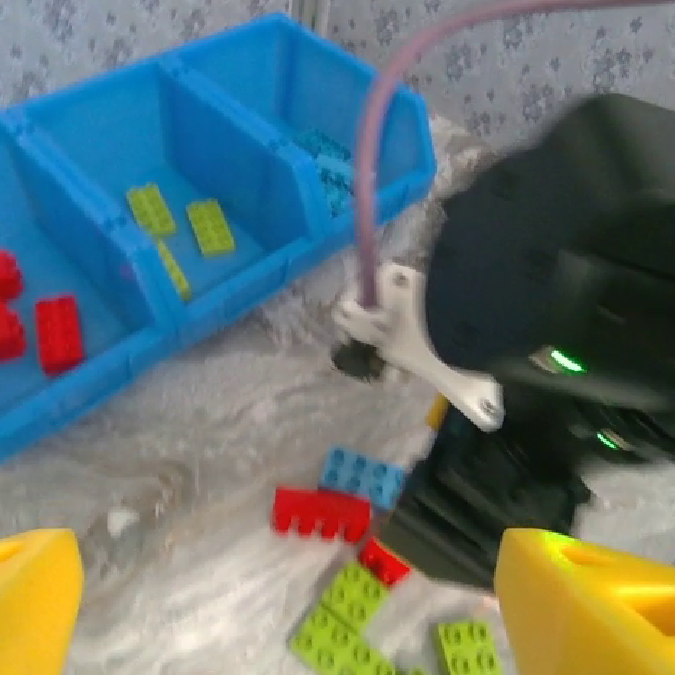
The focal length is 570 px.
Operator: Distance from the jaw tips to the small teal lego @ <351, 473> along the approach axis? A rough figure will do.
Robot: 0.26 metres.
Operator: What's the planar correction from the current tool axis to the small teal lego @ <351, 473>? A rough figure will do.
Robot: 0.05 metres right and 0.18 metres down.
